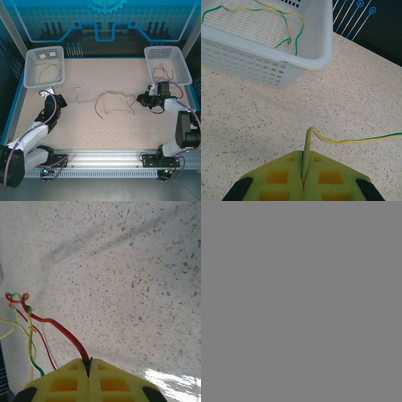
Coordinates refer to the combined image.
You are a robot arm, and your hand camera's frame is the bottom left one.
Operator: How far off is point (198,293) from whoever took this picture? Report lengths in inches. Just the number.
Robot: 4.8
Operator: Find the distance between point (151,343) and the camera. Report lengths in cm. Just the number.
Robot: 15.4
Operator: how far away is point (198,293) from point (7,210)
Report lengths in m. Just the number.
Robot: 0.444
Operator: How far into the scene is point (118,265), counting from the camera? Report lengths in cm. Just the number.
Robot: 17.0
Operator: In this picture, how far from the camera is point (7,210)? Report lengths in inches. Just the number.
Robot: 15.3
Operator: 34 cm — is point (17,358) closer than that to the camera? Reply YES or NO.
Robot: NO
